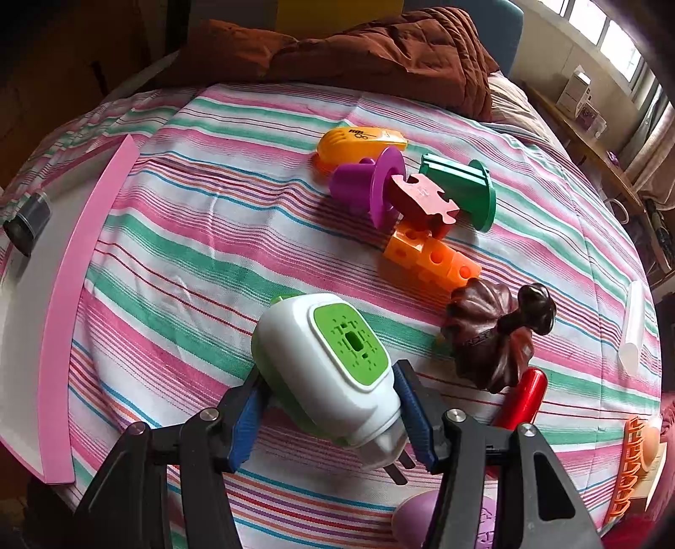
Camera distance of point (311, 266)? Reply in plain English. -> About 0.152 meters.
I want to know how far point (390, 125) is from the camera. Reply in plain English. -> The depth is 0.226 meters.
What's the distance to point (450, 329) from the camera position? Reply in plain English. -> 0.116 meters.
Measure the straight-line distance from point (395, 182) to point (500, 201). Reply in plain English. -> Somewhere around 0.138 meters.
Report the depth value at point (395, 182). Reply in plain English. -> The camera is 0.143 meters from point (395, 182).
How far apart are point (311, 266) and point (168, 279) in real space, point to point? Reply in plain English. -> About 0.091 meters apart.
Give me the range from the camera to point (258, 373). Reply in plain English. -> Its depth is about 0.100 meters.
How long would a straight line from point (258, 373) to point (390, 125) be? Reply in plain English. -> That's roughly 0.263 meters.
